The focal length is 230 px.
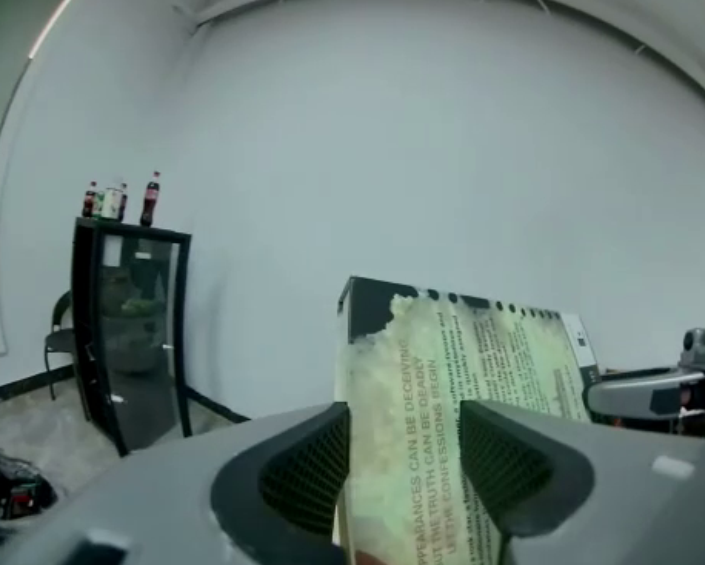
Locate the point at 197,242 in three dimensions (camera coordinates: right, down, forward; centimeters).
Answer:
(-86.8, -22.2, 123.0)

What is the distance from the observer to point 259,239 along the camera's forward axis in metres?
1.102

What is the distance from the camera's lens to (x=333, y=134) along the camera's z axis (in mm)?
977

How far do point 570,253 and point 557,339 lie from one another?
0.913 meters

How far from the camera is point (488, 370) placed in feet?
0.368

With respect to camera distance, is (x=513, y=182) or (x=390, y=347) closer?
(x=390, y=347)

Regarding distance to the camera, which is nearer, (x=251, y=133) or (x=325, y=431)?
(x=325, y=431)

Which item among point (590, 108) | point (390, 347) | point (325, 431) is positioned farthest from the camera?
point (590, 108)

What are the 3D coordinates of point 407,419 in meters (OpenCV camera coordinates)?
(0.025, 0.068, 0.102)

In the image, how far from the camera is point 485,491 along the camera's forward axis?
69 mm

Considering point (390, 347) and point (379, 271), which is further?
point (379, 271)

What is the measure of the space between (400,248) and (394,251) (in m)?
0.028

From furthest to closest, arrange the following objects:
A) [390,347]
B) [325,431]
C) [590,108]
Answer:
[590,108] > [390,347] > [325,431]

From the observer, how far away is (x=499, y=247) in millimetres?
786

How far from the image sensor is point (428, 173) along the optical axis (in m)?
0.862

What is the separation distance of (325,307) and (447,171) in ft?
2.502

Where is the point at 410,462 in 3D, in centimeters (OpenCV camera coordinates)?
(2.5, 9.0, 9.5)

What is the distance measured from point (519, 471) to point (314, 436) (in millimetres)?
73

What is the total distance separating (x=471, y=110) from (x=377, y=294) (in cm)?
112.0

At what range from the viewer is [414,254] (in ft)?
2.920

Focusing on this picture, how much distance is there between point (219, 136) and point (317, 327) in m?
1.213

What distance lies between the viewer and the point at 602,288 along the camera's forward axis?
2.070ft

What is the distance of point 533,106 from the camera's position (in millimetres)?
698
